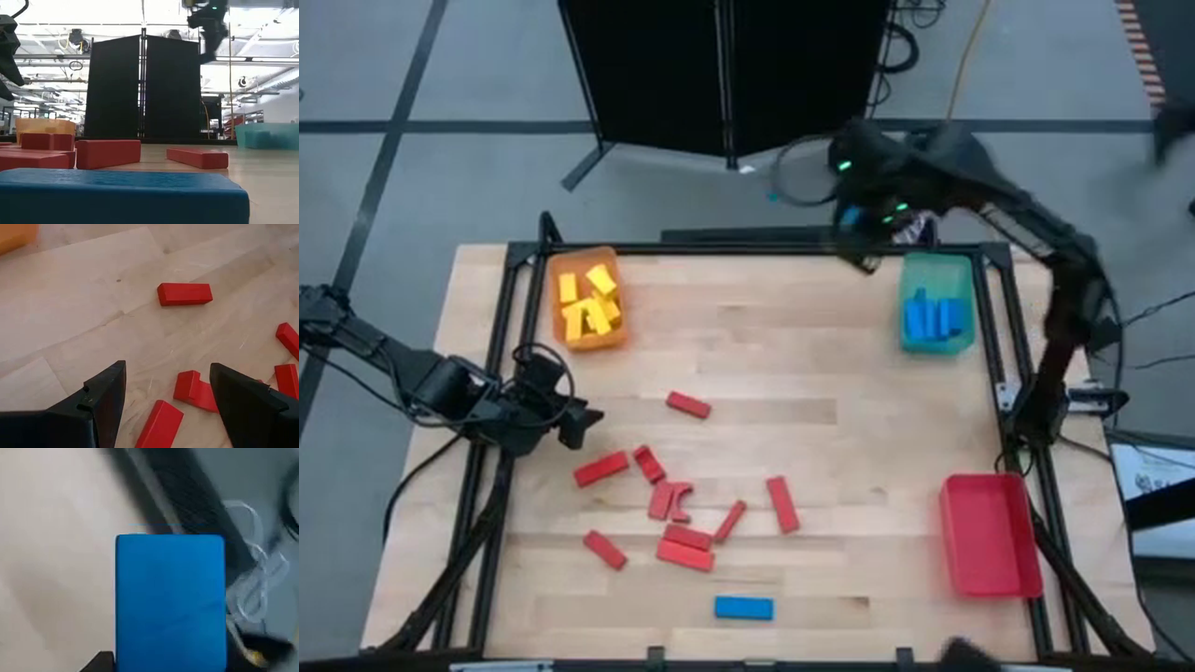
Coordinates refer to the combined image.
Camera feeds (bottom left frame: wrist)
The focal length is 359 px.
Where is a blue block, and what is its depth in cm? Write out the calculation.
Position in the image: (171, 646)
Endpoints: (115, 649), (226, 649)
Apparent size = 226 − 115 = 111 px
Actual size ≈ 2.8 cm
Distance from the camera = focal length × actual size ÷ apparent size = 359 × 2.8 ÷ 111 = 9.1 cm
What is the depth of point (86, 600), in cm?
37.4
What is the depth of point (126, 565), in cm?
9.1
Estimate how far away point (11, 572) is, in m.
0.351
